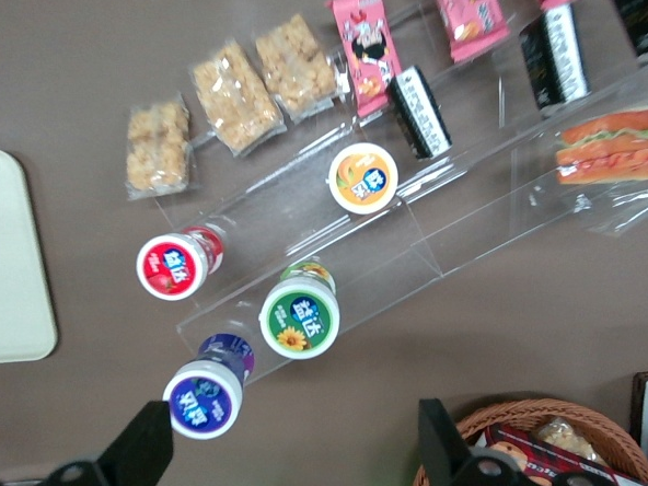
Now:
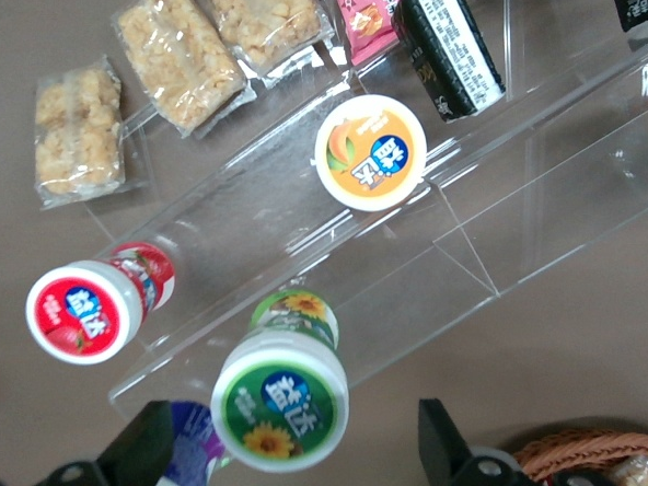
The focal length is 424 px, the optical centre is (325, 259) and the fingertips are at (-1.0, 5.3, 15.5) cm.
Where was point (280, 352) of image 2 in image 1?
[303, 286]
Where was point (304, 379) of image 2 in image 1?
[315, 302]
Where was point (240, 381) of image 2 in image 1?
[279, 301]
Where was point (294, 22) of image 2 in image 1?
[319, 83]
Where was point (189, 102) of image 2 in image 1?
[241, 132]
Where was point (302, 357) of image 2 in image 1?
[315, 290]
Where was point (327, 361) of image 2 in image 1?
[330, 295]
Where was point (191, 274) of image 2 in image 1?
[233, 252]
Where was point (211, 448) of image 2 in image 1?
[246, 363]
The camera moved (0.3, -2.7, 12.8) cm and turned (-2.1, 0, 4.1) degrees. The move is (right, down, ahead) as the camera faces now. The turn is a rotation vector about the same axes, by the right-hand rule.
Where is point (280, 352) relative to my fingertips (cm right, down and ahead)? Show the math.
Same point in image 1: (303, 286)
Lens distortion: small
Corrected for the turn = (303, 286) rotated by (2.1, 0, -4.1) degrees = (304, 272)
Parallax in y = 272 − 352 = -80 px
Pixels from centre = 272 − 259 = 13 px
Depth = (focal length × move down − pixels from centre × move ahead) ÷ parallax = (424 × (-2.7) − 13 × 12.8) ÷ (-80) = (-1144.8 − 166.4) ÷ (-80) = -1311.2 ÷ (-80) = 16.4 cm
Right of the camera = (x − centre x) × depth ÷ focal length = (280 − 325) × 16.4 ÷ 424 = -1.7 cm
Down from the camera = (y − centre y) × depth ÷ focal length = (352 − 259) × 16.4 ÷ 424 = 3.6 cm
Offset = (right, down, depth) − fingertips = (-1.7, 3.6, 16.4) − (-1.0, 5.3, 15.5) = (-0.7, -1.7, 0.9) cm
Between the fingers? maybe
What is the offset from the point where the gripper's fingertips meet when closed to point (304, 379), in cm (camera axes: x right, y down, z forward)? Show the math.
Same point in image 1: (315, 302)
Lens distortion: small
Corrected for the turn = (315, 302) rotated by (2.1, 0, -4.1) degrees = (318, 287)
Parallax in y = 287 − 379 = -92 px
Pixels from centre = 287 − 259 = 28 px
Depth = (focal length × move down − pixels from centre × move ahead) ÷ parallax = (424 × (-2.7) − 28 × 12.8) ÷ (-92) = (-1144.8 − 358.4) ÷ (-92) = -1503.2 ÷ (-92) = 16.3 cm
Right of the camera = (x − centre x) × depth ÷ focal length = (304 − 325) × 16.3 ÷ 424 = -0.8 cm
Down from the camera = (y − centre y) × depth ÷ focal length = (379 − 259) × 16.3 ÷ 424 = 4.6 cm
Offset = (right, down, depth) − fingertips = (-0.8, 4.6, 16.3) − (-1.0, 5.3, 15.5) = (0.2, -0.7, 0.8) cm
Between the fingers? maybe
